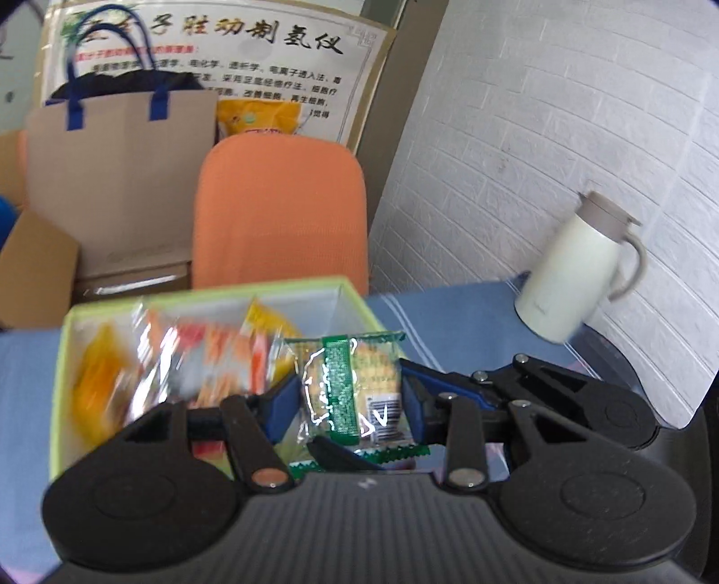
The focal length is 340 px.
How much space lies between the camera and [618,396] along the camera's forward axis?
12.5 cm

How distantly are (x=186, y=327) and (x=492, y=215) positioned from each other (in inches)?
28.02

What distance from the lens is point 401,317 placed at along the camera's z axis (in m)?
0.467

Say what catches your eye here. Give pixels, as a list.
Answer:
- snack box (61, 360)

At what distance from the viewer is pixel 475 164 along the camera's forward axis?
75.9cm

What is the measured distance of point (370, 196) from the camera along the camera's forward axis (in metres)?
1.104

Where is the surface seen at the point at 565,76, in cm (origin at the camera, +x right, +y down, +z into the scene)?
(40.8, -46.9, 49.8)

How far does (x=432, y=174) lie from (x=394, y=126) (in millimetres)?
225

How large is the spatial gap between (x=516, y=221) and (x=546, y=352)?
0.327 meters

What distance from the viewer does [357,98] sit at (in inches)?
33.70

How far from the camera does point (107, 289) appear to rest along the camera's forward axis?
538 millimetres

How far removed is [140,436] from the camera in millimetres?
71

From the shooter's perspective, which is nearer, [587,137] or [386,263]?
[587,137]

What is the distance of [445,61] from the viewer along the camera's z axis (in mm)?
766

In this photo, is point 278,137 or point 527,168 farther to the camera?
point 527,168

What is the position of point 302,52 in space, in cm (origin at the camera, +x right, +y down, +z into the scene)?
(-17.8, -63.9, 68.2)

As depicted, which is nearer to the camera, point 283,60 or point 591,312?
point 591,312

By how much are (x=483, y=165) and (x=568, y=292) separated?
1.350ft
